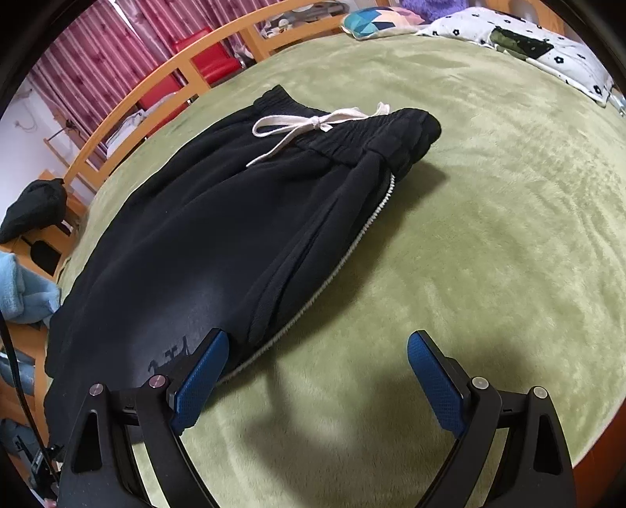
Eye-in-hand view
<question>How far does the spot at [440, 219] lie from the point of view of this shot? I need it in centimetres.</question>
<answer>Approximately 14.7 centimetres.</answer>
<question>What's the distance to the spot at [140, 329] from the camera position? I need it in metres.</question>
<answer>Around 0.194 metres.</answer>
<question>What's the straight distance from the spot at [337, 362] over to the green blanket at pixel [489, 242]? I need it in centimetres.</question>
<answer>Just about 12.0 centimetres.</answer>
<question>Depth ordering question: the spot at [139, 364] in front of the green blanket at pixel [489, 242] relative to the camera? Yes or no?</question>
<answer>No</answer>
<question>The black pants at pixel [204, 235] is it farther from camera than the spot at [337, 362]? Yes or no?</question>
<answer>Yes</answer>
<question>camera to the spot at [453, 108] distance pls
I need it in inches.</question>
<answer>Somewhere near 7.9 inches.</answer>
